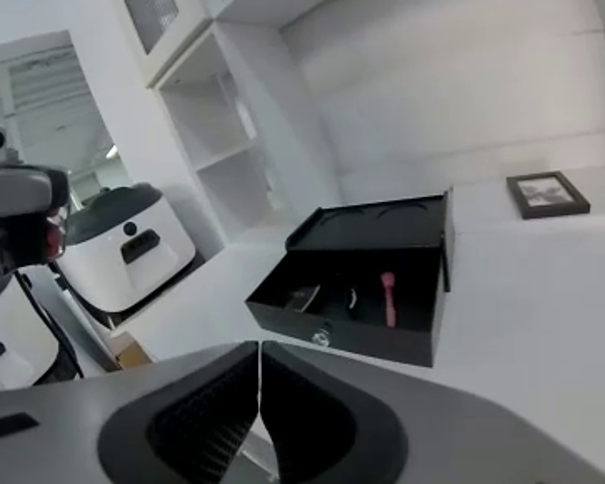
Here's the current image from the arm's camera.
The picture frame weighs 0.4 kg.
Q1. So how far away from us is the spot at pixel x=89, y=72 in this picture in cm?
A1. 105.8 centimetres.

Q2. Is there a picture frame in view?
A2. Yes, there is a dark picture frame on the right.

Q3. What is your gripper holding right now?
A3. Nothing

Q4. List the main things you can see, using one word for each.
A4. box, brush, frame, shelf, robot, gripper

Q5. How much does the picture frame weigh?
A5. 0.4 kg

